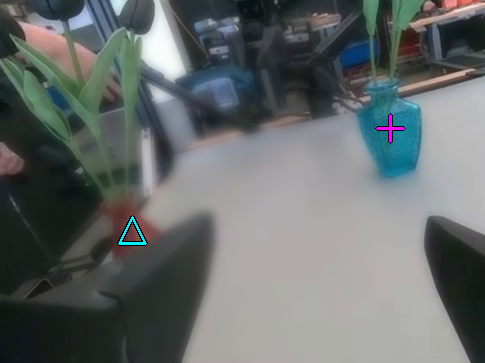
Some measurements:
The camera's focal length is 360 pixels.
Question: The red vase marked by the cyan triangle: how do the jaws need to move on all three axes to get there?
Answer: Left 197 mm; down 165 mm; forward 275 mm.

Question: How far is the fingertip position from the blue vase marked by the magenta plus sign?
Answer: 383 mm.

